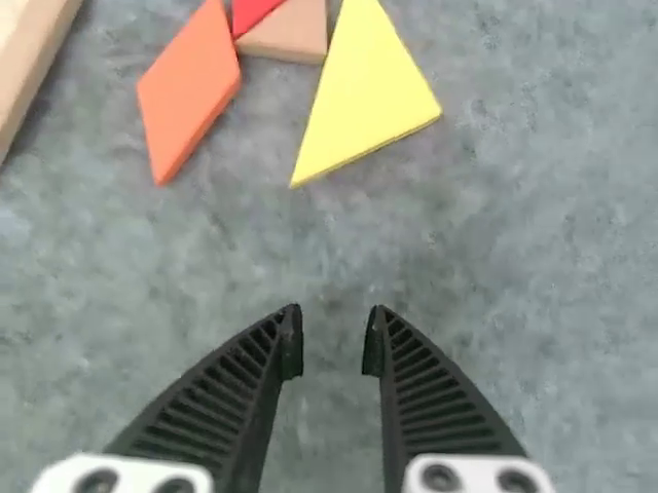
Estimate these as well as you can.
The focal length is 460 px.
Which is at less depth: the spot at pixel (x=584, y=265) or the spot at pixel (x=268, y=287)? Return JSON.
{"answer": "spot at pixel (x=268, y=287)"}

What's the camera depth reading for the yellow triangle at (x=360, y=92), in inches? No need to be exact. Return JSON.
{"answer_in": 7}

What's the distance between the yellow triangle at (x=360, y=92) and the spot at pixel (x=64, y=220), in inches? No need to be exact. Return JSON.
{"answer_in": 4}

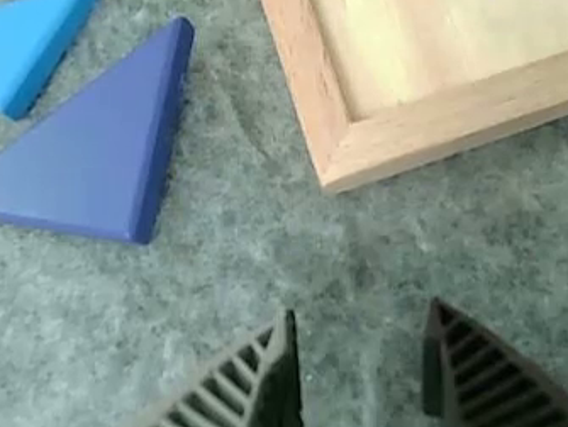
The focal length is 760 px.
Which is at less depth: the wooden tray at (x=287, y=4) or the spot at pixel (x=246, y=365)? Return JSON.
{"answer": "spot at pixel (x=246, y=365)"}

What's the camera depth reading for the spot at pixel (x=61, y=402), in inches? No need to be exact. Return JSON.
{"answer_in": 6}

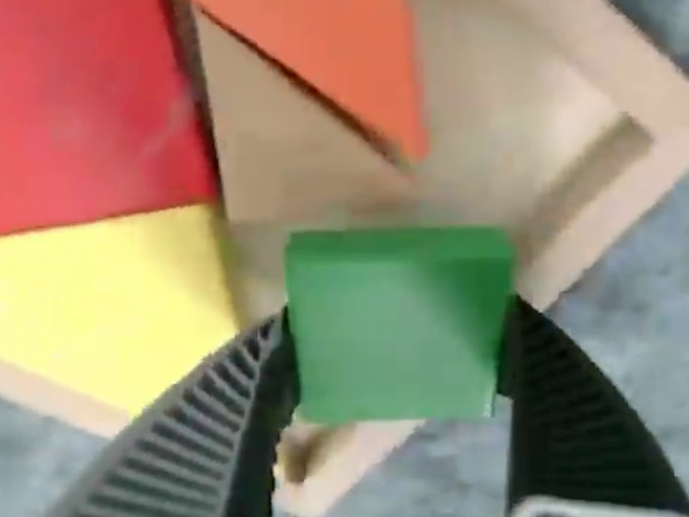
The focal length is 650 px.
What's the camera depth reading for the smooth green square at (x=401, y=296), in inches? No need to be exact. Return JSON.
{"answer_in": 4}

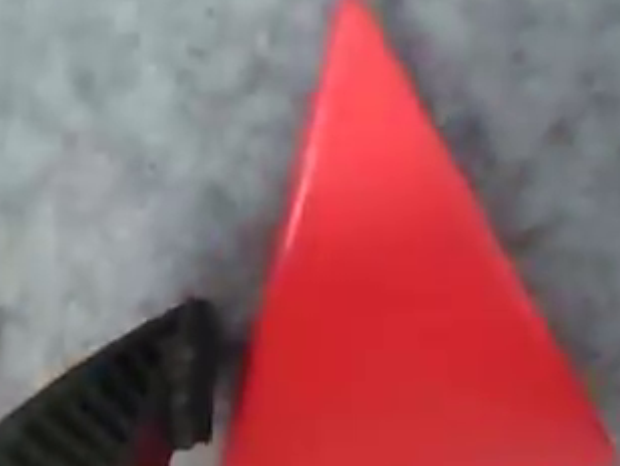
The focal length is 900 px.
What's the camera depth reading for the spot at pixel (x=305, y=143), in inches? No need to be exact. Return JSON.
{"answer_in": 4}

